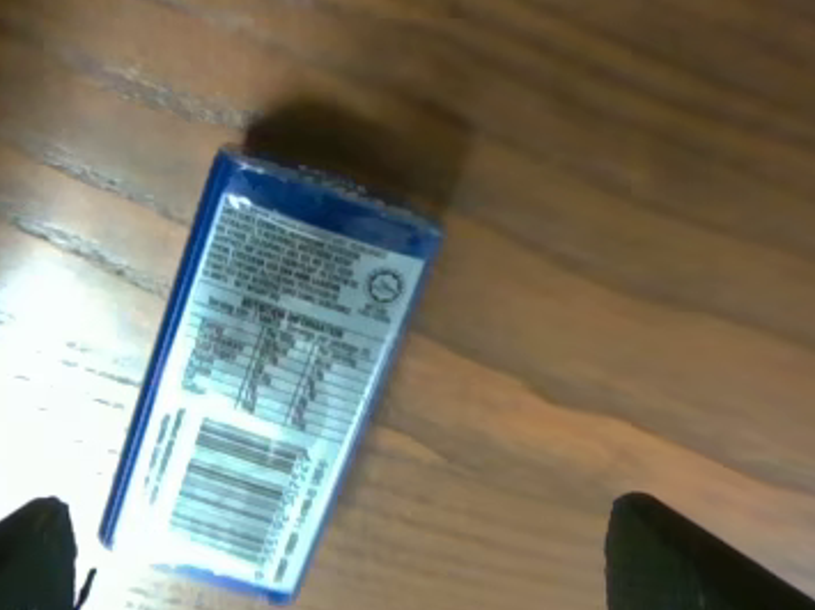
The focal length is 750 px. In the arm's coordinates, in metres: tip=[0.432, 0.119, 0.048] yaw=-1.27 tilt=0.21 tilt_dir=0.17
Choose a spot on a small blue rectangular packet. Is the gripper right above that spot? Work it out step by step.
Small blue rectangular packet: pixel (272, 388)
Where the gripper would land: (325, 441)
Error right in the image ≈ -0.008 m
Error up in the image ≈ 0.010 m
Image right, in the arm's axes = (cos(yaw), sin(yaw)) = (cos(-1.27), sin(-1.27)) = (0.296, -0.955)
Image up, in the arm's axes = (-sin(yaw), cos(yaw)) = (0.955, 0.296)
Move = error right × image right + error up × image up = -0.008 × (0.296, -0.955) + 0.010 × (0.955, 0.296) = (0.007, 0.011) m
New position = tip + move = (0.432, 0.119) + (0.007, 0.011) = (0.439, 0.130) m
Length of the move = √(0.007² + 0.011²) = 0.013 m
Lined up (within 0.02 m)? 0.013 < 0.02, so yes
